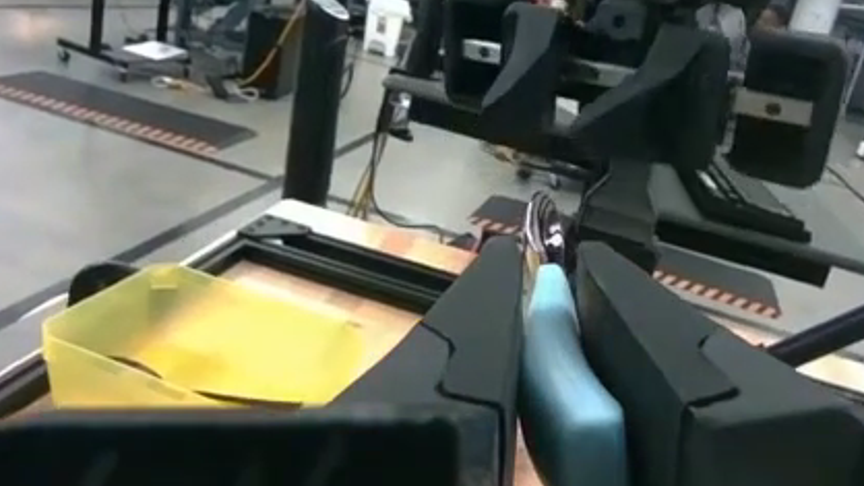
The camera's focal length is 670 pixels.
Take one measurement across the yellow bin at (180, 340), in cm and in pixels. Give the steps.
Actual span ~ 20.3 cm
Edge pixels: (44, 337), (360, 337)
Span in pixels = 360 - 44 = 316 px
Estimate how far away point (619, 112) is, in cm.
24.7
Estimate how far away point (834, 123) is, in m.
0.258
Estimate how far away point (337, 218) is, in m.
0.818
